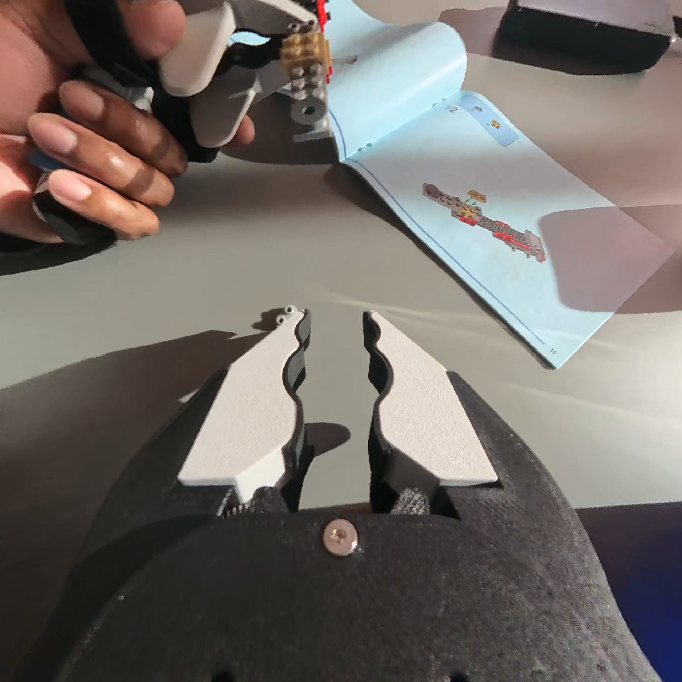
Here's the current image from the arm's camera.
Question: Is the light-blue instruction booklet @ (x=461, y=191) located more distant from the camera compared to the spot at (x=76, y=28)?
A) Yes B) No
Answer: A) Yes

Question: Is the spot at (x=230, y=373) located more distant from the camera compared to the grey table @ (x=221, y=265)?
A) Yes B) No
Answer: B) No

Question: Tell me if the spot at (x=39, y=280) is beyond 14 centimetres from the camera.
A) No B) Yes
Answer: B) Yes

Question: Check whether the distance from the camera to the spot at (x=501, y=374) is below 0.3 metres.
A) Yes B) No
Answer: A) Yes

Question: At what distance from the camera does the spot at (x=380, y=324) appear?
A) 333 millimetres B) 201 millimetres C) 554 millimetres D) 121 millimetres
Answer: D) 121 millimetres

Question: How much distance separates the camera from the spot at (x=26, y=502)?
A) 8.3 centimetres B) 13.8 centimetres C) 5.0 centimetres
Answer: B) 13.8 centimetres

